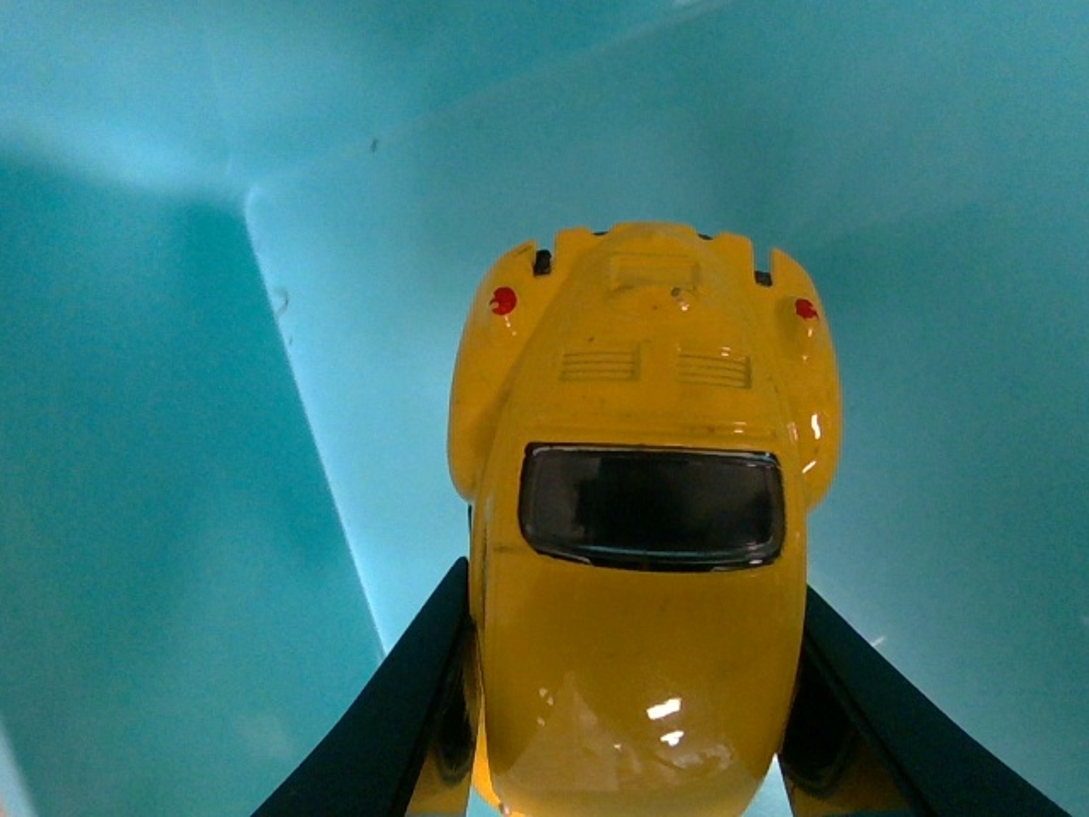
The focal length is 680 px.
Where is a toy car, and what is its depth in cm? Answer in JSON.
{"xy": [638, 513], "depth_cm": 6.7}
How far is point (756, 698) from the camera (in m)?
0.070
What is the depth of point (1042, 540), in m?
0.159
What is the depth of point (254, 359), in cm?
17.4
